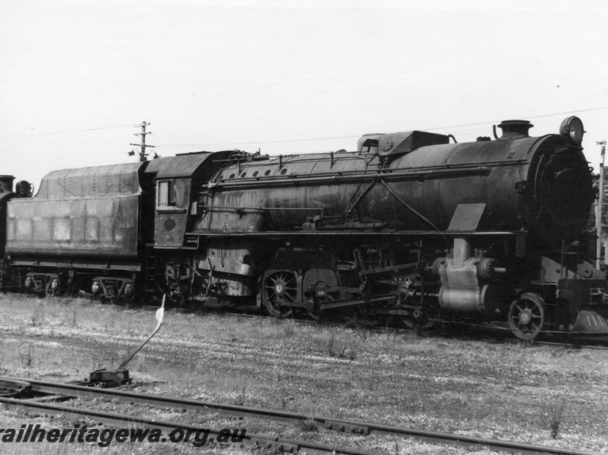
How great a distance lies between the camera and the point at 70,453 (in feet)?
20.0

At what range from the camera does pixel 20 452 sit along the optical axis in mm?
6021

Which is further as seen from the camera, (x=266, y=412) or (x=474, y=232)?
(x=474, y=232)

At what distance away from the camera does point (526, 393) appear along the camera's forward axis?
8894mm

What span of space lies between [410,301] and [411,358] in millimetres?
2730

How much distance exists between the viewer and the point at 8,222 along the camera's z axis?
23008 millimetres

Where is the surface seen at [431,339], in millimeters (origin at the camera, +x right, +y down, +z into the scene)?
(2412, 2127, 13135)

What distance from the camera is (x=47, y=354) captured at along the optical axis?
38.1 feet

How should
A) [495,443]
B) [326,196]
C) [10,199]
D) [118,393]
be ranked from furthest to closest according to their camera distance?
[10,199] > [326,196] > [118,393] > [495,443]

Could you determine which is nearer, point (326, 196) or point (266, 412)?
point (266, 412)

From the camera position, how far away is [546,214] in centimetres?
1255

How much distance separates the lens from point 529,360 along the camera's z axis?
36.7 feet

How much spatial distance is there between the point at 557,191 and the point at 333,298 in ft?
17.2

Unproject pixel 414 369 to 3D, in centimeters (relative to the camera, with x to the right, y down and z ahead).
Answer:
(166, 215, 1047)

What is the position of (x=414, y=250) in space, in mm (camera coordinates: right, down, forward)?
(2196, 458, 13853)

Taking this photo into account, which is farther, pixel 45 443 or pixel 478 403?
pixel 478 403

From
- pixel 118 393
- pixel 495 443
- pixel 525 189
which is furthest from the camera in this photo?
pixel 525 189

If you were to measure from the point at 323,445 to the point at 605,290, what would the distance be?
8.69 m

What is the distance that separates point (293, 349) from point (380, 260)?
3109mm

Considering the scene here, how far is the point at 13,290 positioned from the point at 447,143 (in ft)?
54.0

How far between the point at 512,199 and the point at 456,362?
3149mm

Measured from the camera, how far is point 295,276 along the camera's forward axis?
52.5ft

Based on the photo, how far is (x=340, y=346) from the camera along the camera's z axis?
40.6 ft
